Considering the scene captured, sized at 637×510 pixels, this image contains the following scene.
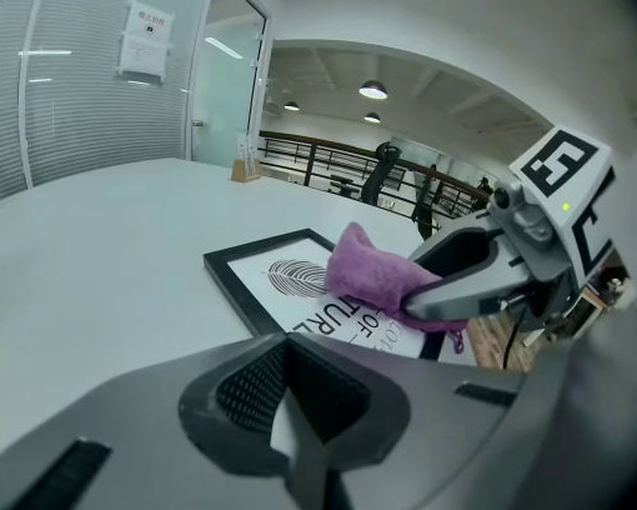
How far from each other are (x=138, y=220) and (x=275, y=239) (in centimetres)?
20.8

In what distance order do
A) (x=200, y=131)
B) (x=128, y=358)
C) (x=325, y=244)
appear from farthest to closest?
(x=200, y=131) > (x=325, y=244) > (x=128, y=358)

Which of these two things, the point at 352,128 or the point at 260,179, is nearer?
the point at 260,179

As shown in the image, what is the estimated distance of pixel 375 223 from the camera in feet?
1.35

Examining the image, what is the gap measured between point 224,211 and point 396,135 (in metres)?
5.16

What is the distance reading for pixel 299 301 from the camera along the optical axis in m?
0.15

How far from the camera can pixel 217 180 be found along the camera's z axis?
43.4cm

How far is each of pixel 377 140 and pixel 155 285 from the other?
206.55 inches

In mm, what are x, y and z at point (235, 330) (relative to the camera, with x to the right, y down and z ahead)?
(-57, 55, 121)

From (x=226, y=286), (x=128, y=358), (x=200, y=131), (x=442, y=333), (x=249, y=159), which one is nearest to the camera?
(x=128, y=358)

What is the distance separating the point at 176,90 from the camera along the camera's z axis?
0.83m

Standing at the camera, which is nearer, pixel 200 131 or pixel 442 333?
pixel 442 333

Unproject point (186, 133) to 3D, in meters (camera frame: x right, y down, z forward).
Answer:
(-1.045, -0.995, 1.111)

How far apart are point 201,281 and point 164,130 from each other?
5.123 ft

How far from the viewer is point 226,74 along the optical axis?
4.526 ft

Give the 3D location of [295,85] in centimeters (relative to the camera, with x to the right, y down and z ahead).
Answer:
(-38.8, -393.1, 338.9)

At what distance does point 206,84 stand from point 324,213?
2.30 m

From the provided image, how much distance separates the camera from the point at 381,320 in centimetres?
16.1

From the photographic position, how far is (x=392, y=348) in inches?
5.50

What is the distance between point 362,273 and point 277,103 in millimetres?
5202

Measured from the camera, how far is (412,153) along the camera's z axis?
4.25m

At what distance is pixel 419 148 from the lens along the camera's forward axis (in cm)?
415.2

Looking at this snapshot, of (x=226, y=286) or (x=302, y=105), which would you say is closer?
(x=226, y=286)
